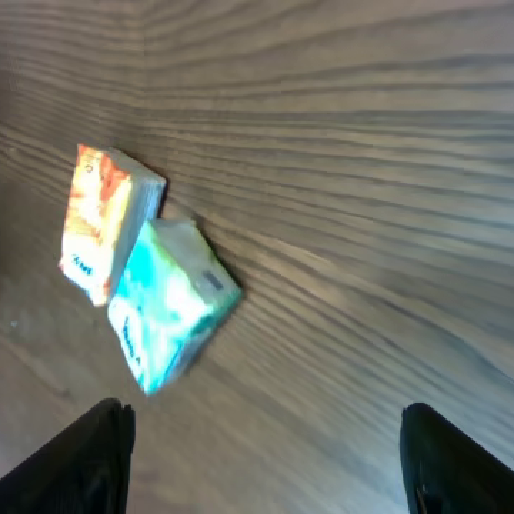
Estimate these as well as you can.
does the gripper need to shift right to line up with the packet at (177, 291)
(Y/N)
N
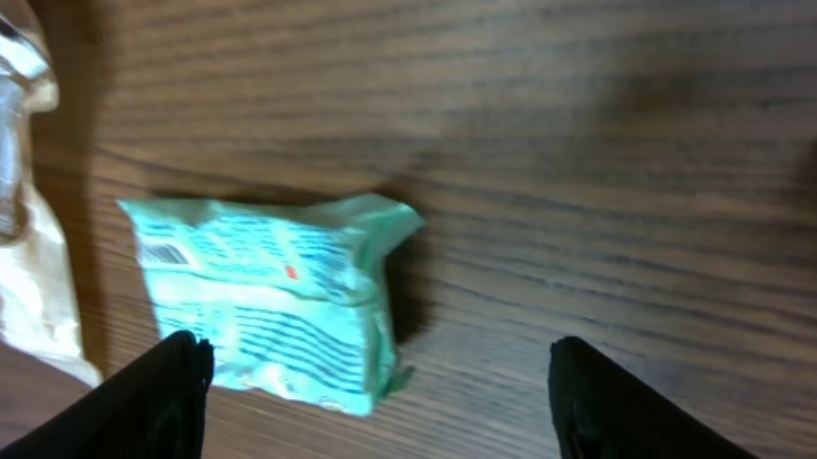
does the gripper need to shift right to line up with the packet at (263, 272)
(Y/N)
N
